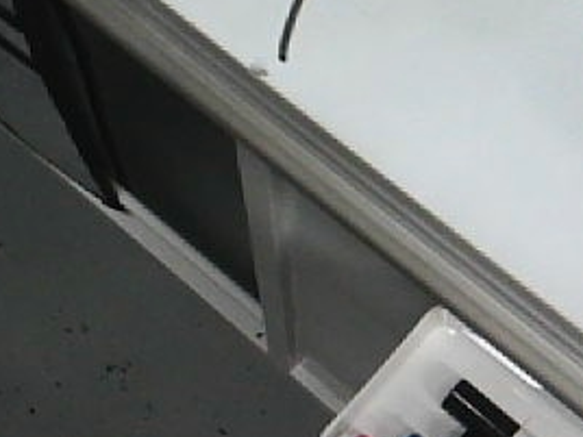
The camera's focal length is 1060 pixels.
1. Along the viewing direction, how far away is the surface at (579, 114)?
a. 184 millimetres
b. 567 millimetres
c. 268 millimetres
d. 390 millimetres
c
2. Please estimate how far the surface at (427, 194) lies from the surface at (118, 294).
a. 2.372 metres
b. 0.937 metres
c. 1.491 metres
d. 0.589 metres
b
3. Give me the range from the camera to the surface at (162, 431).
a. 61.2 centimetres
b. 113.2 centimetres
b
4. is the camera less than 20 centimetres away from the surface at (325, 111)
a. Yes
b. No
b
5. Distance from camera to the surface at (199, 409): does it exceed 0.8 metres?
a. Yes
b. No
a
